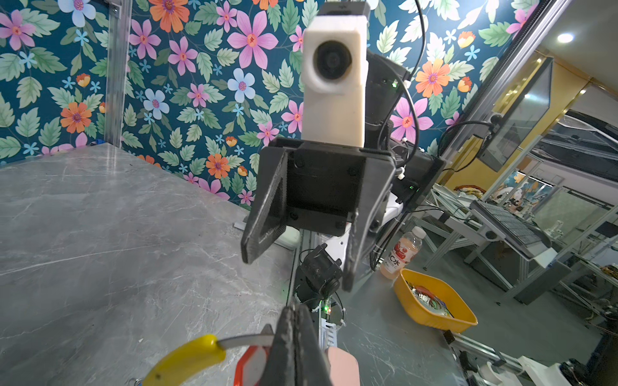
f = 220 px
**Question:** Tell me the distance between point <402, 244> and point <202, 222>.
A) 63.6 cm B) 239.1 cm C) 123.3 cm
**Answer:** A)

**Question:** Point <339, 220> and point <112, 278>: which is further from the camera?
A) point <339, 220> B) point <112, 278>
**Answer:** B)

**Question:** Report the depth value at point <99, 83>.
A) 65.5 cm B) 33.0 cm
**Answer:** A)

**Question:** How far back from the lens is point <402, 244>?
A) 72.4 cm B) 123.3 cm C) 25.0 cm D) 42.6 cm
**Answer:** A)

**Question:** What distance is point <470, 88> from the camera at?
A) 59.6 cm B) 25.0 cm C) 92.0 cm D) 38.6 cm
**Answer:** A)

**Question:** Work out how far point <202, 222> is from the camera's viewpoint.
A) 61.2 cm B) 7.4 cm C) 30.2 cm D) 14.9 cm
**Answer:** A)

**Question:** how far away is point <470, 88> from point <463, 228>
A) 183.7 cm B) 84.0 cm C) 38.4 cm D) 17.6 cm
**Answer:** C)

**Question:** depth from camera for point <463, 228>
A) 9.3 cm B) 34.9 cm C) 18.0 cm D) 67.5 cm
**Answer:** D)

